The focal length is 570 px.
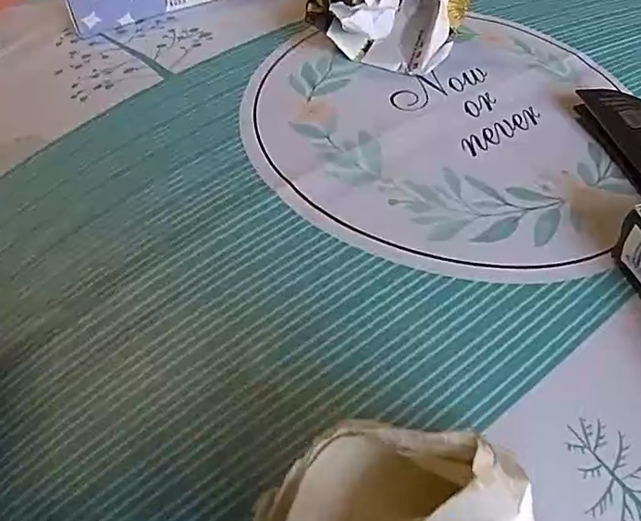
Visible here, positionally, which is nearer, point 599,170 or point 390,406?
point 390,406

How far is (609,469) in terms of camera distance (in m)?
0.150

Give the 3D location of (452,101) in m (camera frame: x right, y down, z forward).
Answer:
(0.060, -0.078, 0.258)

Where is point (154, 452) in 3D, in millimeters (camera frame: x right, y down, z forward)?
(-51, 56, 160)

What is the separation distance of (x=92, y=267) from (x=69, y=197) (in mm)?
45

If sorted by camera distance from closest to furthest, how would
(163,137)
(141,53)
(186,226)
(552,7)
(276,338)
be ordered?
(276,338), (186,226), (163,137), (141,53), (552,7)

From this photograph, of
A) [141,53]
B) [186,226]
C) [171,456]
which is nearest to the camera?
[171,456]

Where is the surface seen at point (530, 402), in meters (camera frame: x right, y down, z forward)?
(0.066, 0.043, 0.165)

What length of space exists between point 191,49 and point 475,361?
0.229m

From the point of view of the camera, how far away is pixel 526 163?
23.1 cm

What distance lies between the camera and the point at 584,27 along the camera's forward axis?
317 mm

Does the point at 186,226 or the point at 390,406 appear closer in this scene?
the point at 390,406

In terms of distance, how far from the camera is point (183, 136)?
248 mm

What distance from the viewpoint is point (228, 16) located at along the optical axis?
31.8 cm

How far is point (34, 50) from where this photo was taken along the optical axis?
0.322 metres

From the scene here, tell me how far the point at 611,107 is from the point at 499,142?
0.210 feet

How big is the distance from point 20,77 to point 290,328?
254 millimetres

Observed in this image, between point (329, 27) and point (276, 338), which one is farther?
point (329, 27)

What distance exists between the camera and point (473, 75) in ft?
0.889

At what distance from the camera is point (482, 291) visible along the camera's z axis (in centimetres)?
19.1

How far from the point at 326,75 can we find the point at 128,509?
0.213 meters

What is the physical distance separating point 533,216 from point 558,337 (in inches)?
2.16

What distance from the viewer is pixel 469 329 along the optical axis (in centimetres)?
18.2
